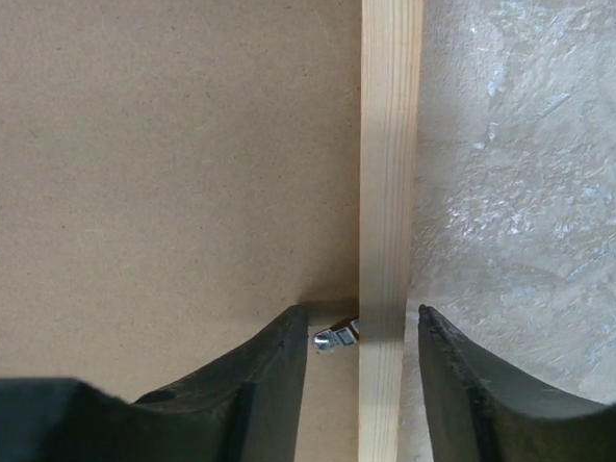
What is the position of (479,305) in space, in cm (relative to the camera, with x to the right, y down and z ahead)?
(6.1, 2.7, 15.5)

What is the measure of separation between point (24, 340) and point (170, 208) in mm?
81

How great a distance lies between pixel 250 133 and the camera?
138 mm

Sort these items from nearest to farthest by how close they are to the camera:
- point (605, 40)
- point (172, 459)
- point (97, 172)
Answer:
point (172, 459) → point (605, 40) → point (97, 172)

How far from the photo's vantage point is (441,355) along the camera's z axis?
9.7cm

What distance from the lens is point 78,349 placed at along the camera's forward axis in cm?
17.9

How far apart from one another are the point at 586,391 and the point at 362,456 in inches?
3.70

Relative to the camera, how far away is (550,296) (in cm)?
15.0

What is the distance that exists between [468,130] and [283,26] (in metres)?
0.06

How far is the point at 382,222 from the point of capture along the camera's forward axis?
138mm

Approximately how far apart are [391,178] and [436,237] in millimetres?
29

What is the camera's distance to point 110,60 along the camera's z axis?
0.13 m

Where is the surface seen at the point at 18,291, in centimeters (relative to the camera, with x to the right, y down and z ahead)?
(-10.1, 2.1, 17.1)

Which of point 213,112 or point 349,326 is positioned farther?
point 349,326

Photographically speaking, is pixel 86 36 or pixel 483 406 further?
pixel 86 36

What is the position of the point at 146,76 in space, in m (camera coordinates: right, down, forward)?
(-0.044, -0.043, 0.132)

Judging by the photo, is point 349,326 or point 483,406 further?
point 349,326

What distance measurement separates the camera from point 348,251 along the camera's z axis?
0.15 m

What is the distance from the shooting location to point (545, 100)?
12.4 centimetres

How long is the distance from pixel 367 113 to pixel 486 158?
4.0 cm

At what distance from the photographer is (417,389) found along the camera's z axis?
17.2 cm

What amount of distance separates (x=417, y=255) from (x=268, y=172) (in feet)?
0.18

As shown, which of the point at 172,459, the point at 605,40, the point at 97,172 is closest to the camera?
the point at 172,459
